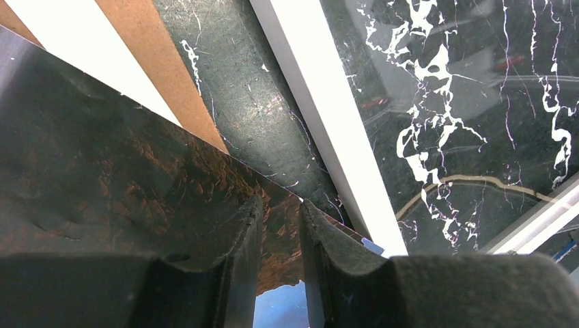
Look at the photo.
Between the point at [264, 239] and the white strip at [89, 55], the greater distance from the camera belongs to the point at [264, 239].
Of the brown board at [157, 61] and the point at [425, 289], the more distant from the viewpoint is the brown board at [157, 61].
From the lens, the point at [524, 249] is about 26 cm away.
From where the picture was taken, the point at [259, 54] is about 14 cm away.
